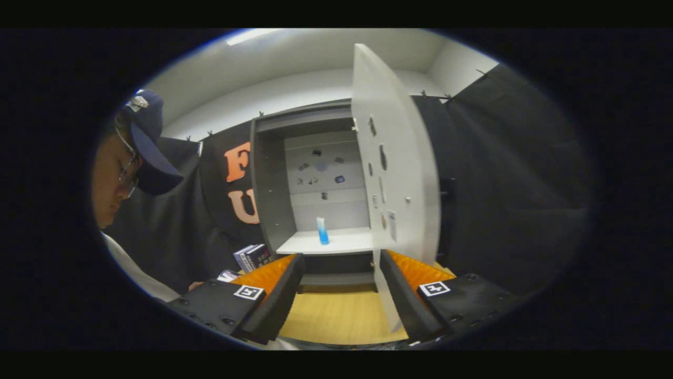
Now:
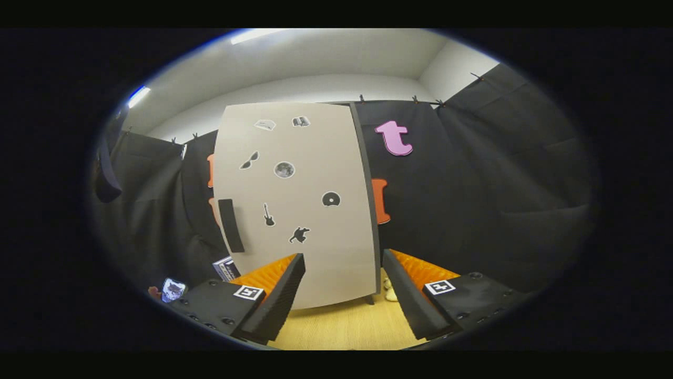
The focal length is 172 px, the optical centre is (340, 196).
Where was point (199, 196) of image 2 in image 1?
[218, 190]
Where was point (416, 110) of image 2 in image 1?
[424, 105]
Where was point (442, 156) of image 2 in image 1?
[452, 150]
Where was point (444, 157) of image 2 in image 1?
[453, 151]
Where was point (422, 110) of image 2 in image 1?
[431, 105]
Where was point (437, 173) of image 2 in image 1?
[446, 167]
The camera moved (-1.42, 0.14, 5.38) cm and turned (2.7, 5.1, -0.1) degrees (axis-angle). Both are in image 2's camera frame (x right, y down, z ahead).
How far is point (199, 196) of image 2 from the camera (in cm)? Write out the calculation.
Same point in image 1: (218, 190)
Lens distortion: too large to triangulate
Depth by eye ≈ 88.6 cm
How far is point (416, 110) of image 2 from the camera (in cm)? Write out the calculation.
Same point in image 1: (424, 105)
Lens distortion: too large to triangulate
Depth by eye ≈ 95.5 cm
